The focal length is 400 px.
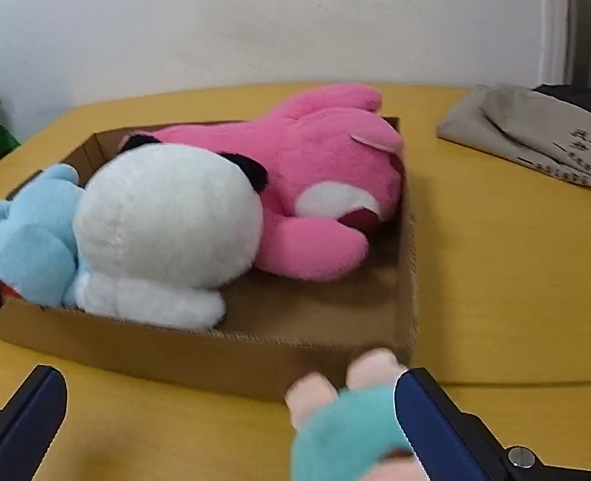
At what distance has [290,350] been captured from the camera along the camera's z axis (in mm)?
239

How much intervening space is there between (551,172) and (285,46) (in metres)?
0.645

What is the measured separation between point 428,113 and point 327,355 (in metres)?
0.638

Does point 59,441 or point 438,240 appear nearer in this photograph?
point 59,441

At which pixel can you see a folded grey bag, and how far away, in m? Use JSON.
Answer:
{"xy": [538, 135], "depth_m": 0.556}

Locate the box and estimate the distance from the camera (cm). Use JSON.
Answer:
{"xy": [210, 345], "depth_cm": 25.0}

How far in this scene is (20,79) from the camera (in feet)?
3.232

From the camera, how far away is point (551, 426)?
0.246 m

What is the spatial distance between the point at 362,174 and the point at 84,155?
0.385 m

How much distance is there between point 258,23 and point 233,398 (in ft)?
2.761

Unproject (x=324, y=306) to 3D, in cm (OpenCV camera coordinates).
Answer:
(2.6, 5.8, 36.0)

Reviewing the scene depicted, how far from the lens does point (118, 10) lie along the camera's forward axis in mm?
851

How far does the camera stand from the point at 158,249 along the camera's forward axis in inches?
10.88

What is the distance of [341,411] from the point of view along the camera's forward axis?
0.193 metres

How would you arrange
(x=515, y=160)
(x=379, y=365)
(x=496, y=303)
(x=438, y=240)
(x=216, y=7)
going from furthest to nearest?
(x=216, y=7)
(x=515, y=160)
(x=438, y=240)
(x=496, y=303)
(x=379, y=365)

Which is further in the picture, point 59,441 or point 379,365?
point 59,441

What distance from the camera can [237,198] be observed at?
30.8 cm

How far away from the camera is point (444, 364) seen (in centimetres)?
30.7

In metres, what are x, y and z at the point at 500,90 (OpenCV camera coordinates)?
(0.355, -0.250, 0.588)
